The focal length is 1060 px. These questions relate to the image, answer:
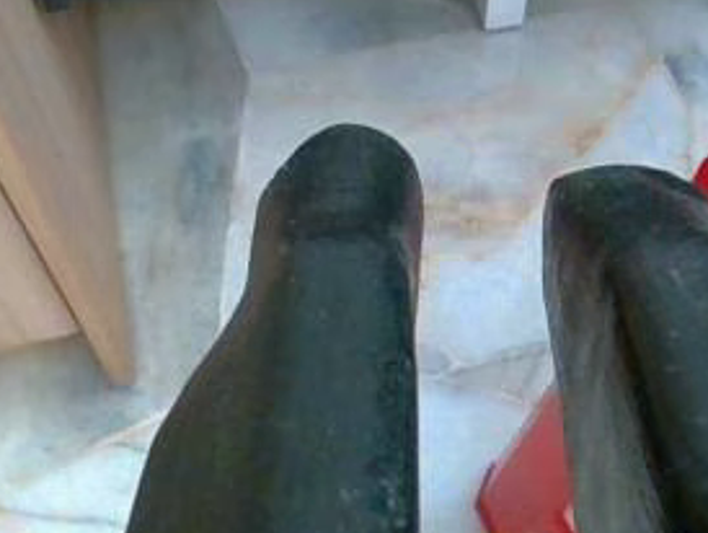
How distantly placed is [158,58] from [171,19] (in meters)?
0.05

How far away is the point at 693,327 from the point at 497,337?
2.335ft

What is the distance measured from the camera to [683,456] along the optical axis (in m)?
0.06

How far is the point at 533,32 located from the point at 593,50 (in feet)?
0.18

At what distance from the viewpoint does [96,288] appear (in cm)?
68.6

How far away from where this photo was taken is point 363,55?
0.91 meters

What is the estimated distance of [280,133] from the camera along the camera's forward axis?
872 mm

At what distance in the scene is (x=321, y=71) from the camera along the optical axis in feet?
2.97

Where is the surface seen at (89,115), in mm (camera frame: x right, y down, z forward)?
(-198, -114, 789)

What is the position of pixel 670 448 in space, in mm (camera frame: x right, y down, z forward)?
(19, 11, 63)

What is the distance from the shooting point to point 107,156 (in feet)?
2.76

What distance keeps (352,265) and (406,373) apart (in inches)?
0.42

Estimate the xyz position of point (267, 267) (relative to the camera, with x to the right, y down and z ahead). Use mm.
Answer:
(-7, 0, 85)

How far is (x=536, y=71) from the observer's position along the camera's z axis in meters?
0.90

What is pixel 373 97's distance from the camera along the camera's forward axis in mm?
889

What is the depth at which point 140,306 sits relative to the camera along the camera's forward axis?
0.80m

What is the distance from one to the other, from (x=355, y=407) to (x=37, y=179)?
520 mm
